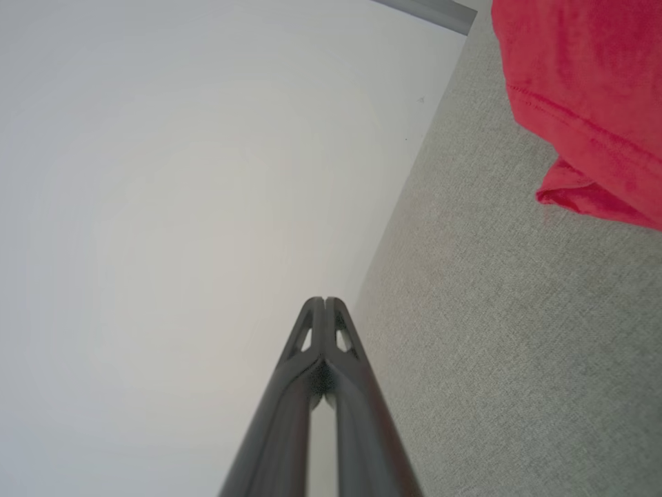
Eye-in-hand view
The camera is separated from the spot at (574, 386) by 5.7 in.
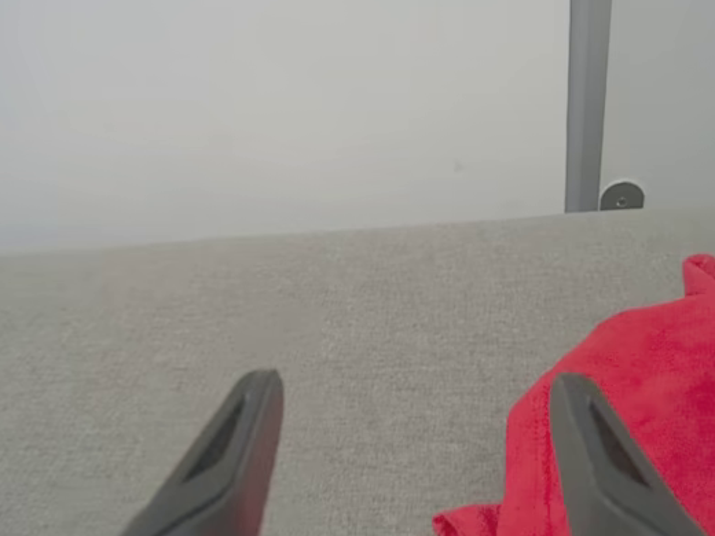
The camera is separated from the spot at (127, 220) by 28.3 in.
